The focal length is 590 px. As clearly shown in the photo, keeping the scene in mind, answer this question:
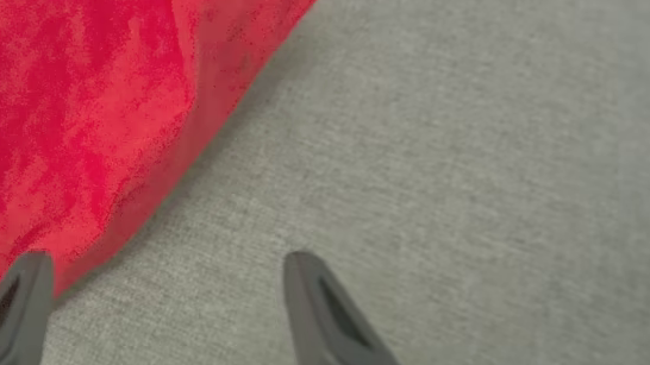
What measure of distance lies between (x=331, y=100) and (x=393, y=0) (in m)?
0.05

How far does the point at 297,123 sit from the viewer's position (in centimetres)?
19.2

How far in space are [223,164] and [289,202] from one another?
23 mm

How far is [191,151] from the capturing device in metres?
0.15

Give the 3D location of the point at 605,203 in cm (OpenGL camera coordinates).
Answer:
(8.5, -0.7, -20.9)

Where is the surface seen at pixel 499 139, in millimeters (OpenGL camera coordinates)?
(54, 13, -210)

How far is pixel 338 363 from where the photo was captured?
0.265 ft

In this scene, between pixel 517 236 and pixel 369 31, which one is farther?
pixel 369 31

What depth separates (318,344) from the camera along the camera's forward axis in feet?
0.28

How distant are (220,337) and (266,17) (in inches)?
3.50

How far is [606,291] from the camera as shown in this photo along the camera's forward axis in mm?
193

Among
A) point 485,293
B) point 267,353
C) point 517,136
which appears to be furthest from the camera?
point 517,136

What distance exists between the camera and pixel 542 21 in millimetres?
246

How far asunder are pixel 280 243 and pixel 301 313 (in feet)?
0.25

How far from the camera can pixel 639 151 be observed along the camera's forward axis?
0.735 feet

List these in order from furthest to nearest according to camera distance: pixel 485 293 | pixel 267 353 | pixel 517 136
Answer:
pixel 517 136
pixel 485 293
pixel 267 353

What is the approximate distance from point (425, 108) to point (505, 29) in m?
0.05

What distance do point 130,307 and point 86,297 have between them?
1.3 centimetres

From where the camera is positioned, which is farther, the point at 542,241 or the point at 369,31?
the point at 369,31

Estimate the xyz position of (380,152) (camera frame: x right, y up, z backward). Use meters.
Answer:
(0.016, 0.009, -0.195)

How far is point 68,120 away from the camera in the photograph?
0.14 metres

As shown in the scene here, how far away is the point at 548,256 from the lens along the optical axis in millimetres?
193

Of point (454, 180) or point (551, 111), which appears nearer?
point (454, 180)
